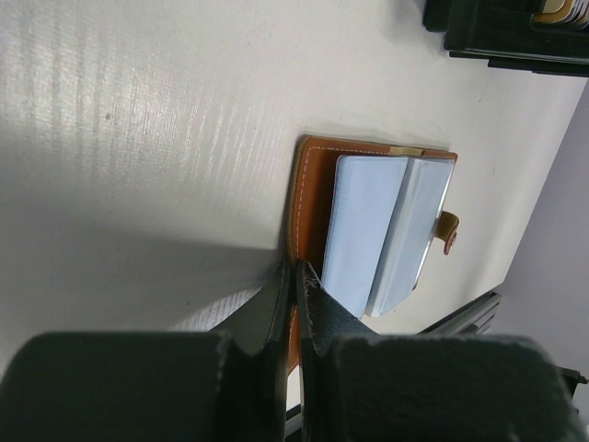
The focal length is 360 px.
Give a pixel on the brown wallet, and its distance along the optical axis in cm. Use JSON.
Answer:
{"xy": [308, 198], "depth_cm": 14.1}

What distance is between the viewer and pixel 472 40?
15.0 centimetres

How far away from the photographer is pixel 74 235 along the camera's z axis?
84mm

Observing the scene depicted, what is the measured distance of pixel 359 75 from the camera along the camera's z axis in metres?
0.145

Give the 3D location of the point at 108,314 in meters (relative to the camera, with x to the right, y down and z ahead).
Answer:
(-0.055, 0.027, 0.096)

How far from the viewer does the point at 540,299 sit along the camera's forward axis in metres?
0.699

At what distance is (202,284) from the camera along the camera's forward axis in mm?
117

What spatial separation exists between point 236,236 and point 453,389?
0.097 metres

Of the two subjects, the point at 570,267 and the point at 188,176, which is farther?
the point at 570,267

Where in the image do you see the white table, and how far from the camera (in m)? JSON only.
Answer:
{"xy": [138, 138], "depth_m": 0.087}

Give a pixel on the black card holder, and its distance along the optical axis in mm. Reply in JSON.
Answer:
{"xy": [502, 32], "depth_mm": 148}

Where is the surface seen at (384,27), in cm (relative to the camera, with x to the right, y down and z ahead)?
(2.8, -7.5, 14.7)

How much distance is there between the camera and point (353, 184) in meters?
0.150

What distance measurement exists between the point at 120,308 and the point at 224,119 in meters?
0.060

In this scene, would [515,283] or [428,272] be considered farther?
[515,283]

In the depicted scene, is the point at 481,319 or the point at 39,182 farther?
the point at 481,319

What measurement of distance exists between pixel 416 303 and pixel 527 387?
0.925 feet

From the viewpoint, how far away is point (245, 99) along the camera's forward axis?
0.347 ft

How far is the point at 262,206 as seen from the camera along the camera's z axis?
127 mm

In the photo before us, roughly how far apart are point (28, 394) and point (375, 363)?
0.101 feet
